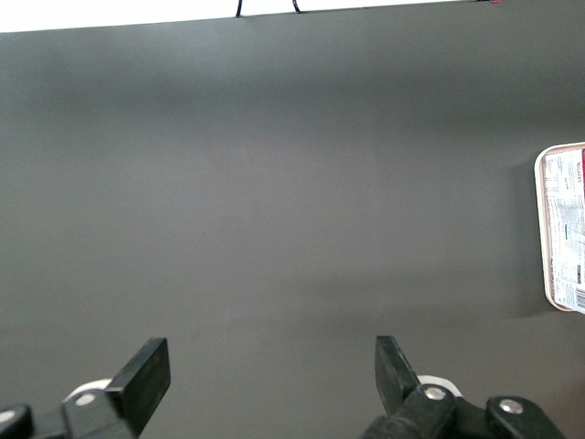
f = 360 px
**Question:** closer one? the spot at pixel [385, 351] / the spot at pixel [335, 77]
A. the spot at pixel [335, 77] B. the spot at pixel [385, 351]
**Answer:** B

**Question:** Report the depth value at the spot at pixel [295, 136].
A. 0.569 m B. 1.997 m C. 1.066 m
**Answer:** A

**Question:** The spot at pixel [100, 62] — depth?
A. 0.568 m B. 0.799 m C. 0.404 m
**Answer:** A

